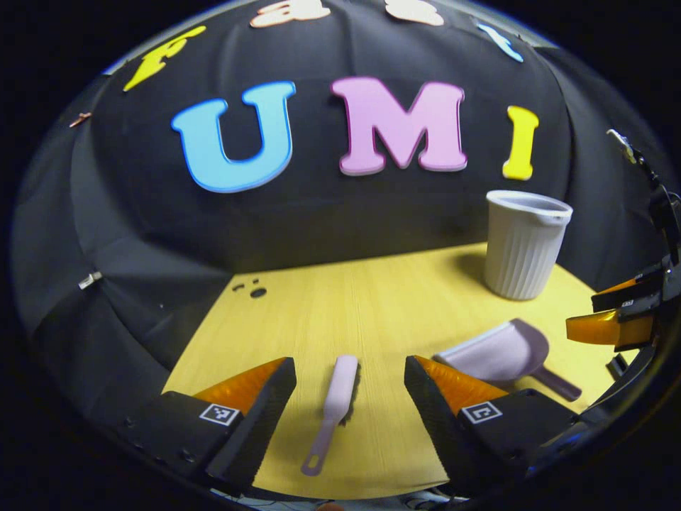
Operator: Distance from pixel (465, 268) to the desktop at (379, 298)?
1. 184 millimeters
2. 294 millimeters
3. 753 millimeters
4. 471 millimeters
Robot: 2
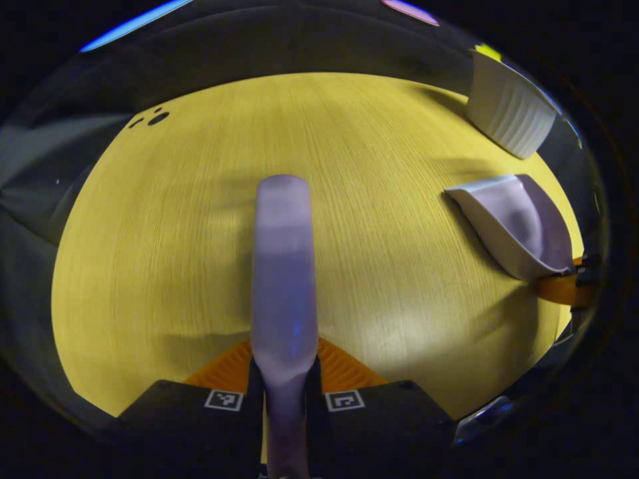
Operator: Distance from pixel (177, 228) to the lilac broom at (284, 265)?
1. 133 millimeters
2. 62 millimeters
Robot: 1
